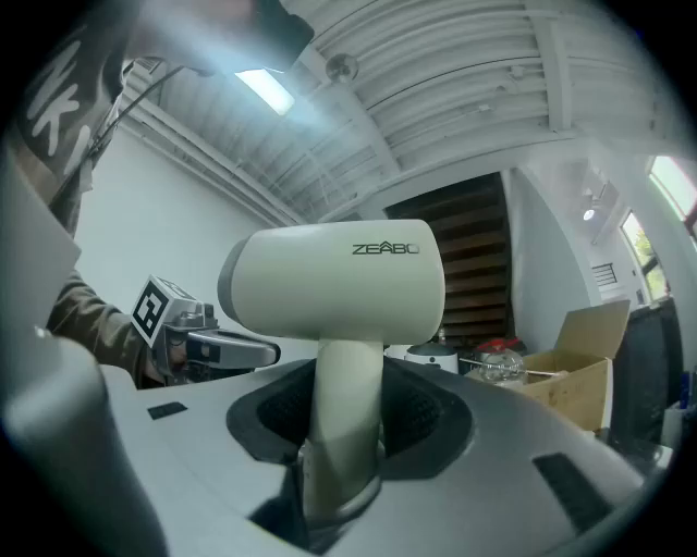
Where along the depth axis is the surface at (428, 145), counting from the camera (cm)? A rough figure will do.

122 centimeters, roughly.

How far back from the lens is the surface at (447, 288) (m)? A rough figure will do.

The depth is 2.04 meters.

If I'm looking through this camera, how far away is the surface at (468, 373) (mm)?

The camera is 817 millimeters from the surface at (468, 373).

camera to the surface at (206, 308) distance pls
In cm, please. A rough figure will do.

Approximately 19 centimeters.

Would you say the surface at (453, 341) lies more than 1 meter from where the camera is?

Yes

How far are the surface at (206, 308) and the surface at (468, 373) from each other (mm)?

~1284 millimeters

